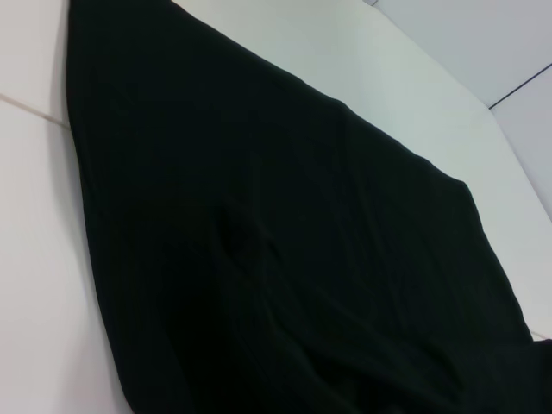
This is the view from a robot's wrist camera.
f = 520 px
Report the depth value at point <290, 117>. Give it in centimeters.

The depth is 45.6 cm.

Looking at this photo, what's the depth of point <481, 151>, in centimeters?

Its depth is about 86.6 cm.

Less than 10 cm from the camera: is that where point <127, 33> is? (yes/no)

No

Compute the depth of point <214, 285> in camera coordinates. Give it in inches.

About 10.9 in from the camera.

